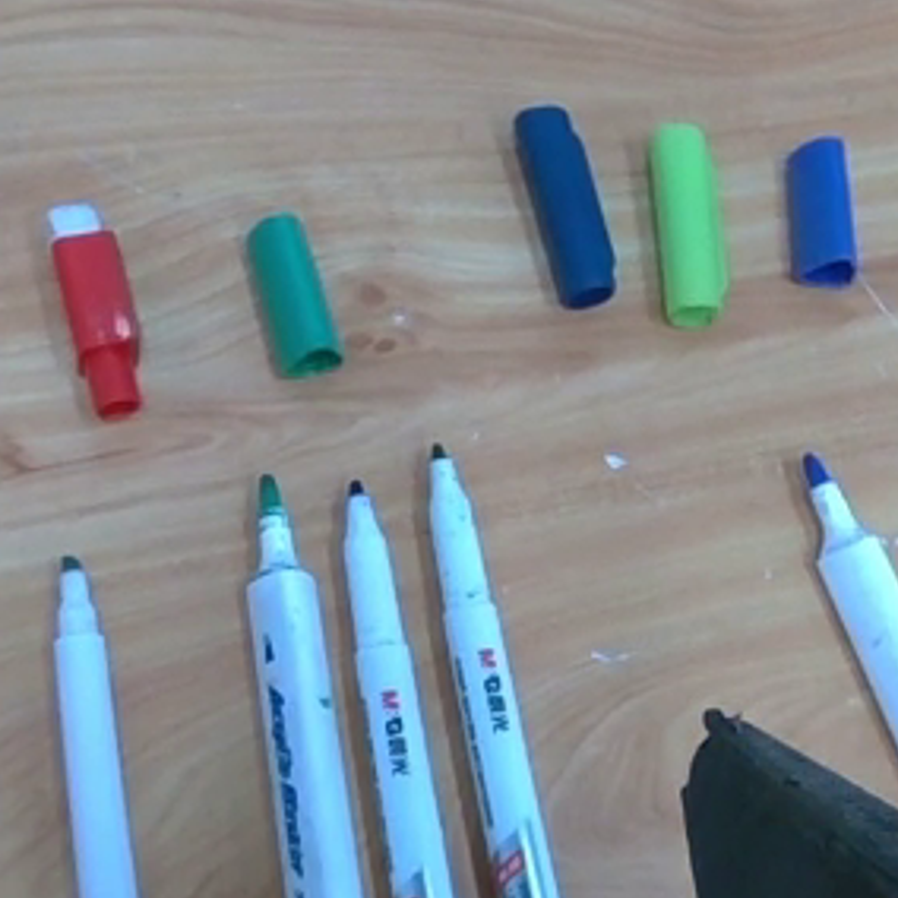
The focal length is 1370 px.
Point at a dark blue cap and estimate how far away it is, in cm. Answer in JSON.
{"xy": [545, 143], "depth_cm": 27.7}
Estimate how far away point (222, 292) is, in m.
0.269
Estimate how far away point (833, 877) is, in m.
0.109
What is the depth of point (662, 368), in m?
0.278
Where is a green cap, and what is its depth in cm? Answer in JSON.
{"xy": [276, 248], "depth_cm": 26.4}
